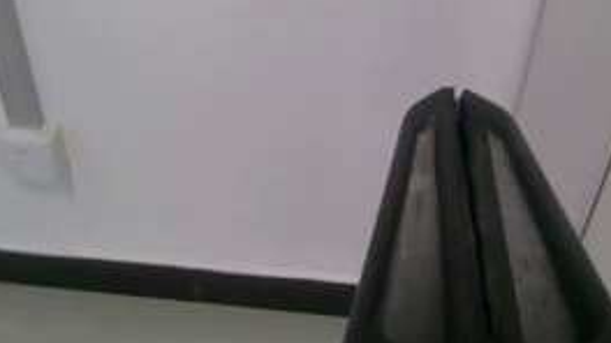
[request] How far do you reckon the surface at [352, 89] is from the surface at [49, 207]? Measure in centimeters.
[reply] 36.1 centimeters
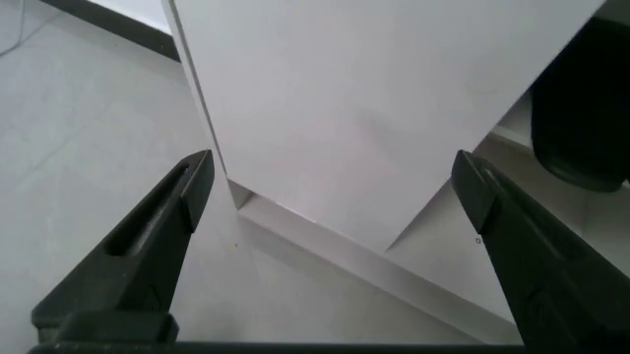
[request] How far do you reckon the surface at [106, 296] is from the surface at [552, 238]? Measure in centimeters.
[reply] 10.1 centimeters
